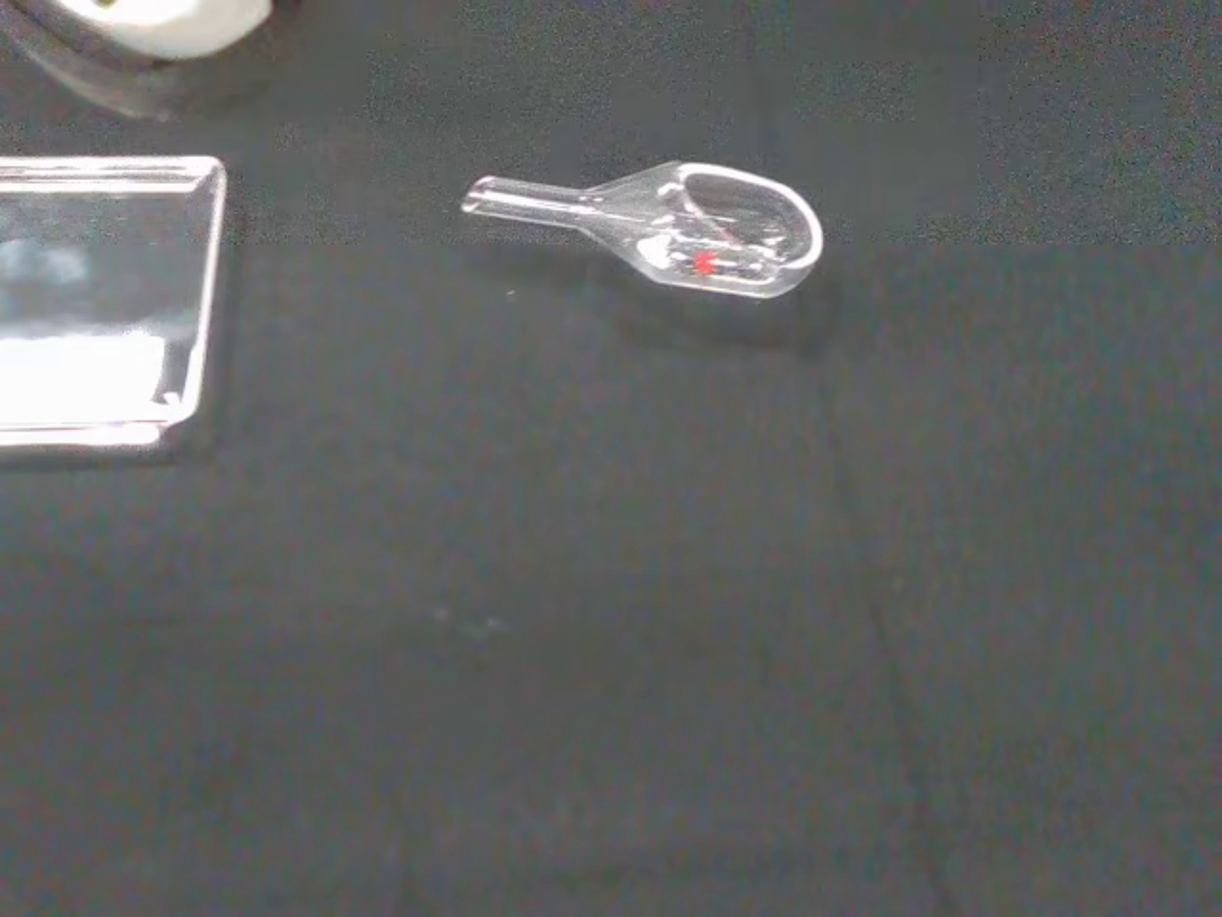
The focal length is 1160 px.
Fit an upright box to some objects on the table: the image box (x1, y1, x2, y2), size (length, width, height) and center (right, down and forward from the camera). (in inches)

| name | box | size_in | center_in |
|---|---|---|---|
| clear glass scoop | [462, 162, 823, 298] | [4.2, 1.4, 1.1] | [0.4, -2.7, 13.8] |

